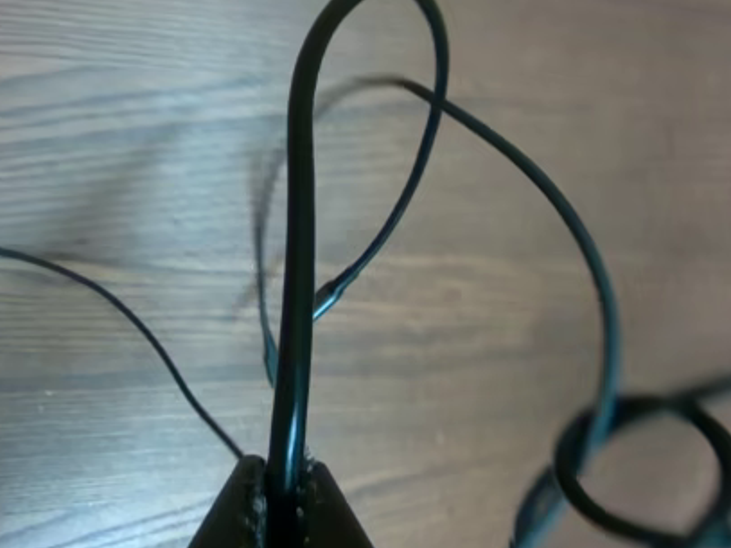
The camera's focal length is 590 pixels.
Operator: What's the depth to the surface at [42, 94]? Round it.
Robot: 33 cm
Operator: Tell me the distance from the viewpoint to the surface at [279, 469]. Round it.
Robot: 8 cm
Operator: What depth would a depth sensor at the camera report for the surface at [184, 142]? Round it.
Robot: 37 cm
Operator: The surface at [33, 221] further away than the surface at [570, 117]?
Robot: no
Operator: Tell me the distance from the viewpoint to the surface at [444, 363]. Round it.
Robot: 46 cm
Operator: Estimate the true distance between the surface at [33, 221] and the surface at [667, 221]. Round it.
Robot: 50 cm
